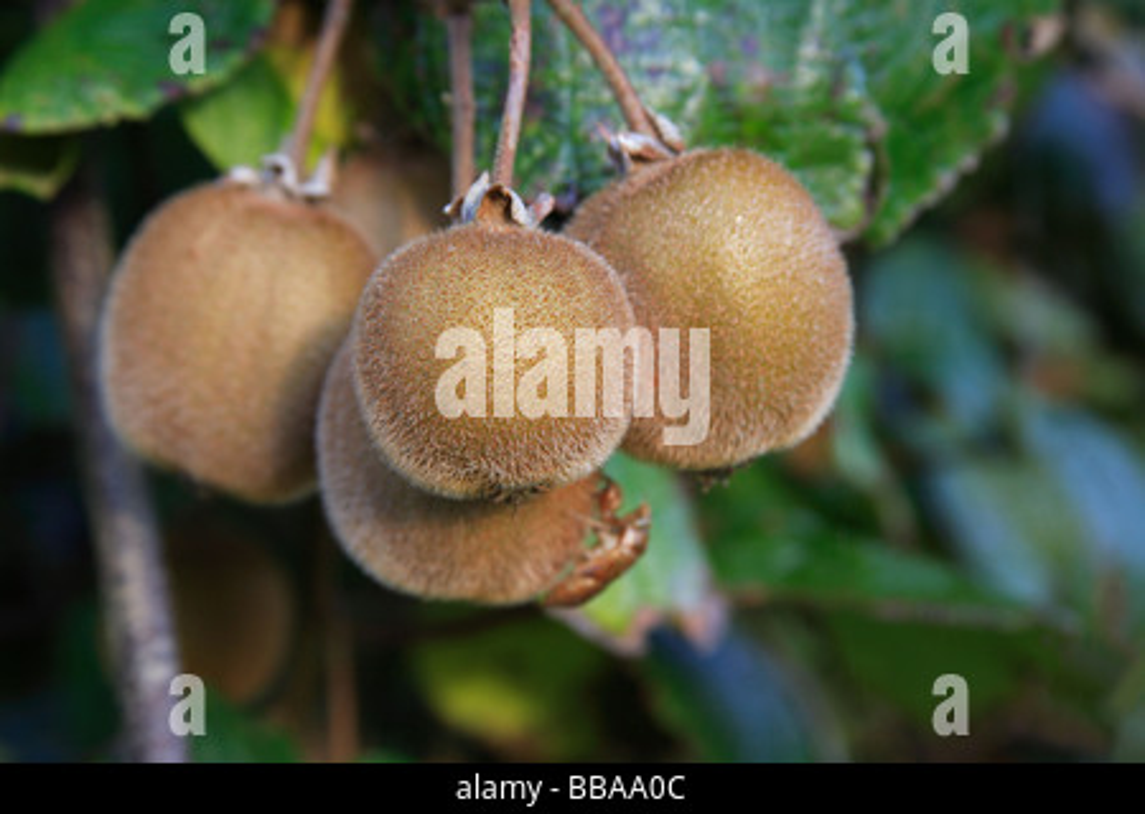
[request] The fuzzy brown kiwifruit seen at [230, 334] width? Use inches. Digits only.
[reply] 2.2
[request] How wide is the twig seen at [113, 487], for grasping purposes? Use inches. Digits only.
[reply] 0.5
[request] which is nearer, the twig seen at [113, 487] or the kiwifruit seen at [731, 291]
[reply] kiwifruit
